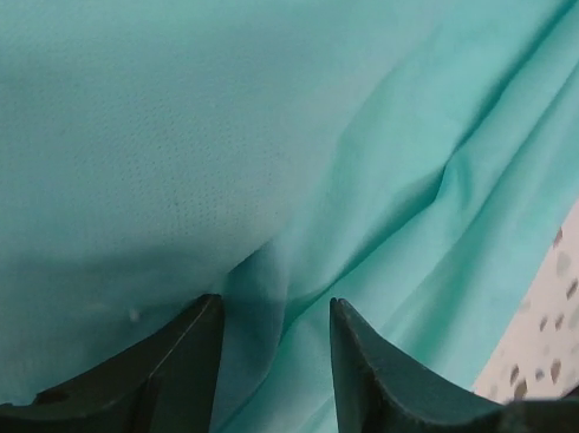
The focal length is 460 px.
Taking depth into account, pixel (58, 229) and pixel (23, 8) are 0.053 metres apart.
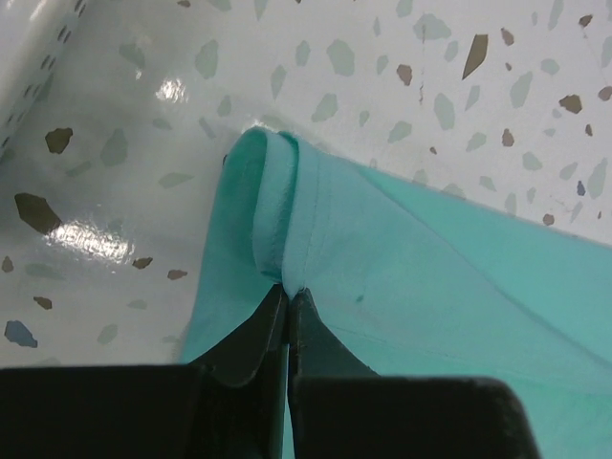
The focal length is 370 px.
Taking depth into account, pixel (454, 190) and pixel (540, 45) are 0.098 metres apart.
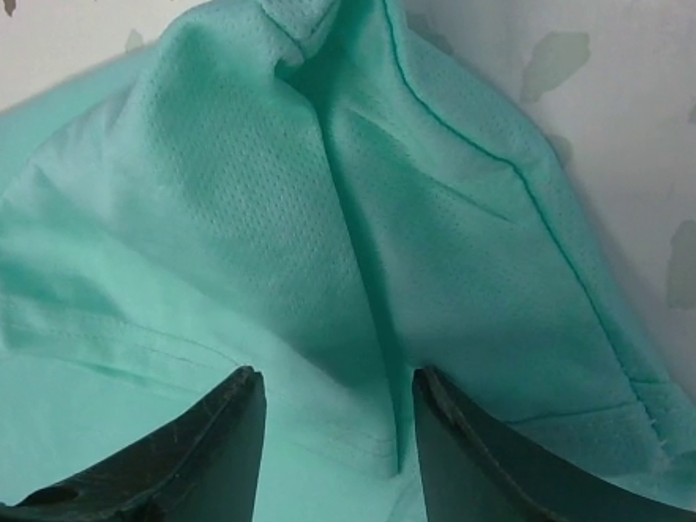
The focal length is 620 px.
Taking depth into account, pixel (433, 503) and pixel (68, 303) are 0.155 metres apart.
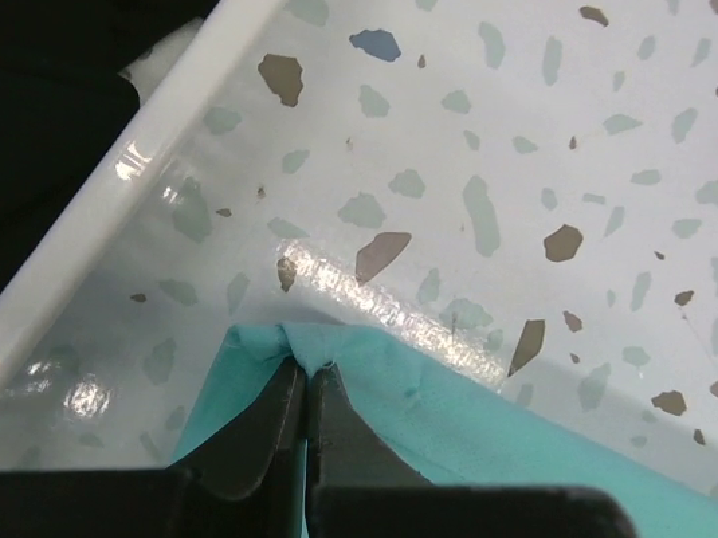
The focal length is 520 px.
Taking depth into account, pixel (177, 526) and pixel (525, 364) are 0.200 metres apart.
